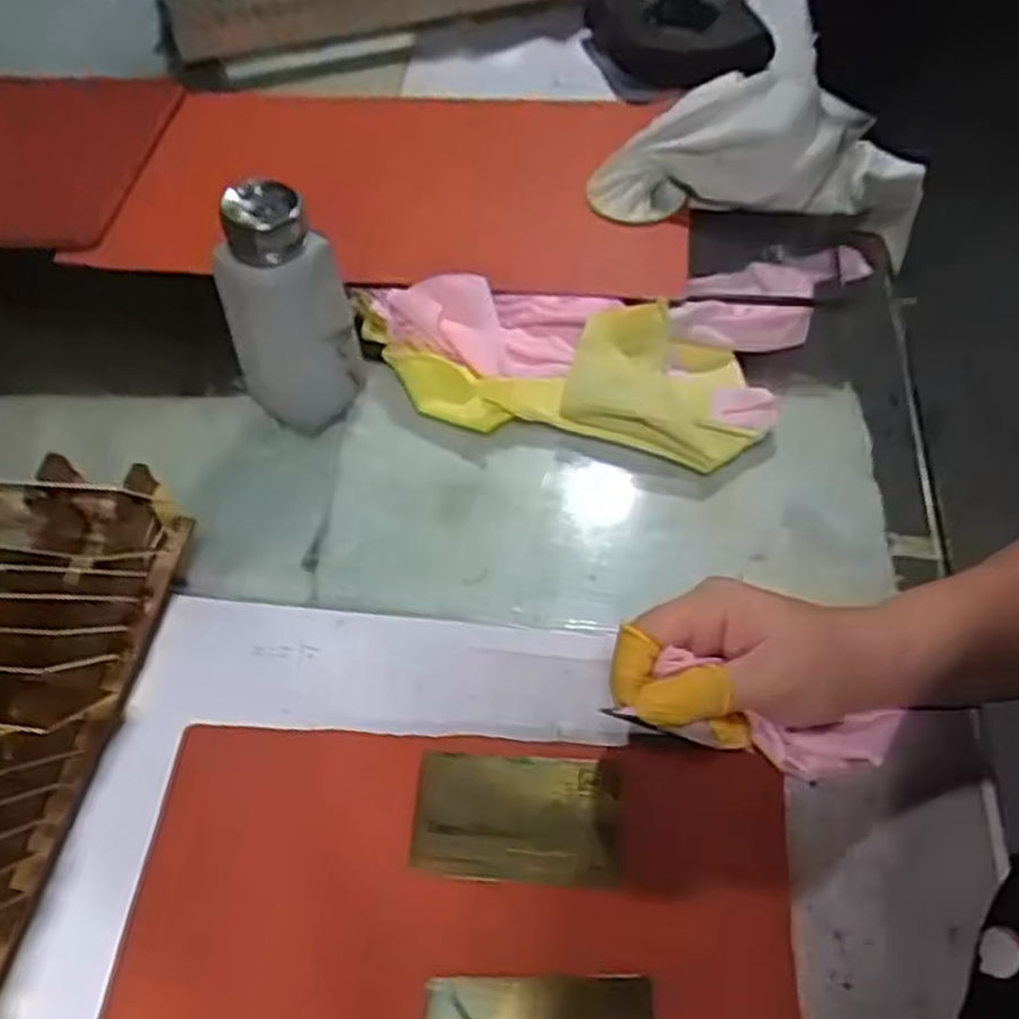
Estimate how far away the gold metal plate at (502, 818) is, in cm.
36.7
